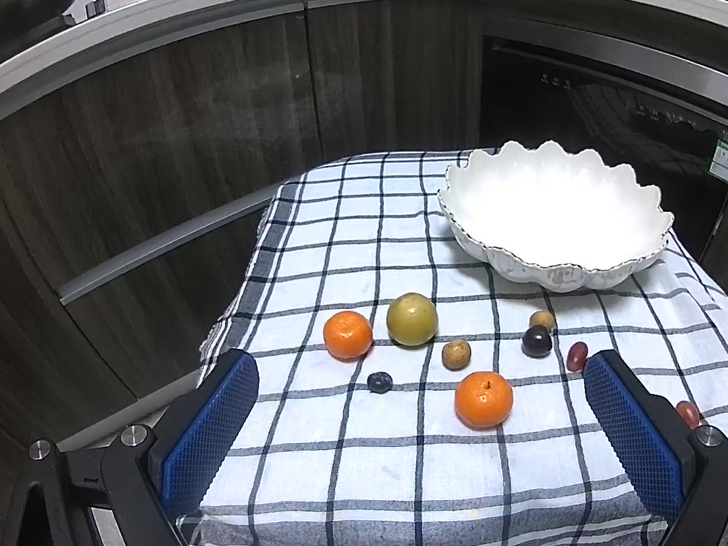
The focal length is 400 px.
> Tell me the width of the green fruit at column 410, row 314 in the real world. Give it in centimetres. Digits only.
4.6
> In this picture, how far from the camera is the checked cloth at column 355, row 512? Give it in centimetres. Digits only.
23.1
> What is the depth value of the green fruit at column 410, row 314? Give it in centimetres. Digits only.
34.5
